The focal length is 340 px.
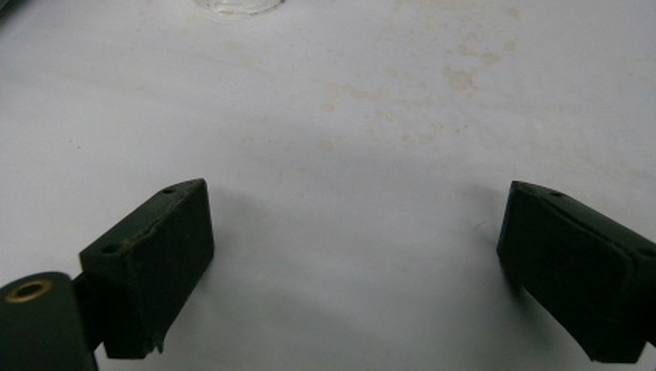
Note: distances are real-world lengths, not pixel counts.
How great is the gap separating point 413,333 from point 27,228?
0.392 feet

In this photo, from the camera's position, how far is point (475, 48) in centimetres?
13.9

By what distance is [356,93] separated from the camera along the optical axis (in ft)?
0.42

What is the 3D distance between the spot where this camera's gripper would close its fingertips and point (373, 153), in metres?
0.02

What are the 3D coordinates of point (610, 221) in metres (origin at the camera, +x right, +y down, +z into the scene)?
(0.058, 0.007, 0.068)

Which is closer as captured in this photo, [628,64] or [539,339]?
[539,339]

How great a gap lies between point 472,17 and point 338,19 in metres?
0.06

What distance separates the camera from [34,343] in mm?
47

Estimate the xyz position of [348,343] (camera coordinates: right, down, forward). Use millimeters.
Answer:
(6, 42, 89)

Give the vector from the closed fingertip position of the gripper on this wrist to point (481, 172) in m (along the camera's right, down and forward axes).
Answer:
(0.043, -0.013, 0.000)

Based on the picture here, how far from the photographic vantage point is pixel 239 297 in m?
0.09

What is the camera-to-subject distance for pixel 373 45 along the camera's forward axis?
0.14m

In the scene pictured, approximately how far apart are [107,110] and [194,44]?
0.04 m

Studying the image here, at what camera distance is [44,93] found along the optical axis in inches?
4.97

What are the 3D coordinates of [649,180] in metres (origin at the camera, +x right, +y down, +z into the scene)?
(0.108, -0.002, 0.112)

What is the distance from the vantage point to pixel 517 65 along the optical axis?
0.443ft

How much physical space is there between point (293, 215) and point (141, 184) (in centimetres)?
5.1

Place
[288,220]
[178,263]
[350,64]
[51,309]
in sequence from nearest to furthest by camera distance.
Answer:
[51,309], [178,263], [288,220], [350,64]

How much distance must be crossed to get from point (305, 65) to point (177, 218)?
0.09 meters

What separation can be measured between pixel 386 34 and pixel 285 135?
2.58 inches

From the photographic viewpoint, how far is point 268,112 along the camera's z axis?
123mm

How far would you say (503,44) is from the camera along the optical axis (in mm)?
140

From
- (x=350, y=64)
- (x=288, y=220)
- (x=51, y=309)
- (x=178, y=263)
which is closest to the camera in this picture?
(x=51, y=309)

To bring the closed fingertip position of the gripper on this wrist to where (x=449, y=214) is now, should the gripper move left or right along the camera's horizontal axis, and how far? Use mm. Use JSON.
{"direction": "right", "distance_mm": 30}

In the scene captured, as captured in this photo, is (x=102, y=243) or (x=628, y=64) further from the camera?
(x=628, y=64)

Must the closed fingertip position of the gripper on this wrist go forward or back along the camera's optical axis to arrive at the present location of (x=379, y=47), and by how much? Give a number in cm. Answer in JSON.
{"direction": "forward", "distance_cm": 2.6}
